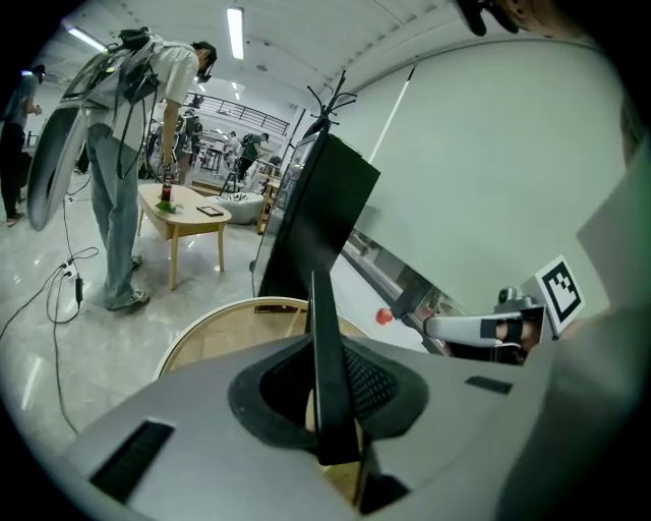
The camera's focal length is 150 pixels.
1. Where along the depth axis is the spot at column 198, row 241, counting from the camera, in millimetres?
1223 mm
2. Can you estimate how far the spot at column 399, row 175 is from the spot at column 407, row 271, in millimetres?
615 mm
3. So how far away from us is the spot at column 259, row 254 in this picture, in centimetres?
100.3 cm
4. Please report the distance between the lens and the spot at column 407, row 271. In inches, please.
34.8 in
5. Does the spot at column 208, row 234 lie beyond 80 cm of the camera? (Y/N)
Y
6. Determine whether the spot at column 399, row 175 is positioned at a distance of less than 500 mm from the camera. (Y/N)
N
